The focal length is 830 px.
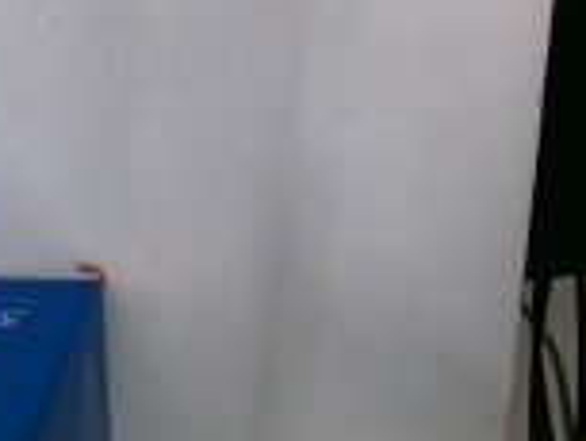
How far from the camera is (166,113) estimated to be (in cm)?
26.5

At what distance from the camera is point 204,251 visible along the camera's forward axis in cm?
28.3

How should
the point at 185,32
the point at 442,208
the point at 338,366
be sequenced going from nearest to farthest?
the point at 185,32
the point at 442,208
the point at 338,366

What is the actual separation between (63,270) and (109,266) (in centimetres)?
1.6

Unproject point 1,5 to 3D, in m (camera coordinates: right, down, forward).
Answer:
(-0.091, -0.067, 0.251)

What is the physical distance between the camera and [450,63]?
0.858 feet

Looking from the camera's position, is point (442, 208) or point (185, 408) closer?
point (442, 208)

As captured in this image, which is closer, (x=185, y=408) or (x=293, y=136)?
(x=293, y=136)

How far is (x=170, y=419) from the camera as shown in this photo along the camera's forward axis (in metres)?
0.307

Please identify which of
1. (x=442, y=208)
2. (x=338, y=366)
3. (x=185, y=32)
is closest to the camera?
(x=185, y=32)

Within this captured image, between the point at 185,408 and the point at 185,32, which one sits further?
the point at 185,408

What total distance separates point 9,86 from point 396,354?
160 millimetres

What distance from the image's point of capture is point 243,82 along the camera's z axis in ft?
0.859

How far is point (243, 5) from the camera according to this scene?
0.830 ft

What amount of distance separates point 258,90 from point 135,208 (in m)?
0.058

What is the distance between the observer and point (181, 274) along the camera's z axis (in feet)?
0.939

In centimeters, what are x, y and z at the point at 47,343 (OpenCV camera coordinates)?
(-7.2, 3.6, 24.7)

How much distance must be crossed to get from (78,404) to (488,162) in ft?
0.490

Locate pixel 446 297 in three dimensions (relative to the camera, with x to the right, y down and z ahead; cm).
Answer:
(5.3, 2.6, 29.2)

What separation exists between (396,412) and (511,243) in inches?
2.95

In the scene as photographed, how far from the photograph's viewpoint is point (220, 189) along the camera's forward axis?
275 millimetres

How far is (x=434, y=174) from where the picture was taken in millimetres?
275

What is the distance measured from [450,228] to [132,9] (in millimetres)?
126
